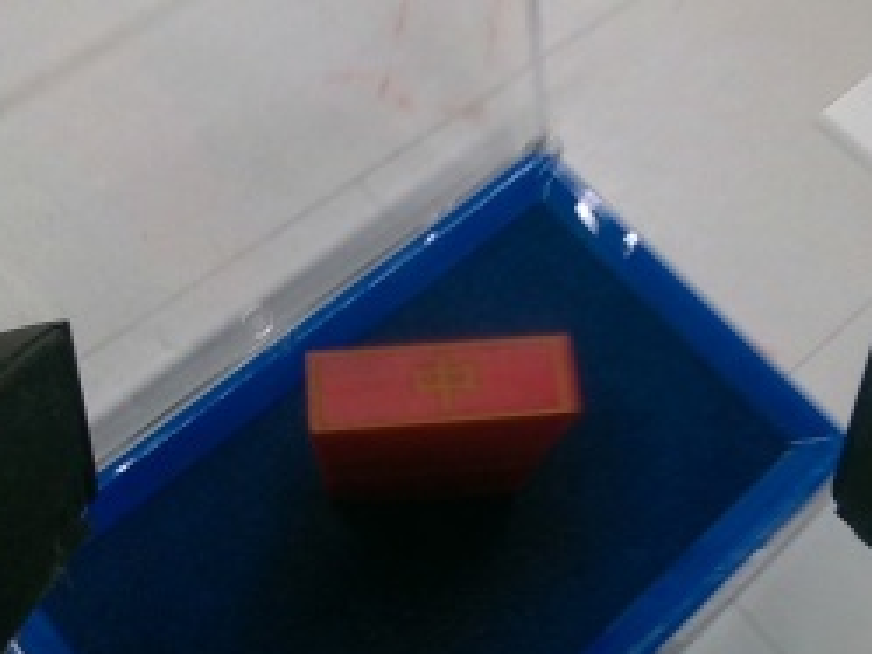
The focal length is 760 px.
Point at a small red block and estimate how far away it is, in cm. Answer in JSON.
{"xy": [443, 410], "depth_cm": 9.3}
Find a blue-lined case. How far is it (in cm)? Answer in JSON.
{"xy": [653, 578], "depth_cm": 12.7}
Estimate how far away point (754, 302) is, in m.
0.160
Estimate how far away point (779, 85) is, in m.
0.179
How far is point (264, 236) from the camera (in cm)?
16.1
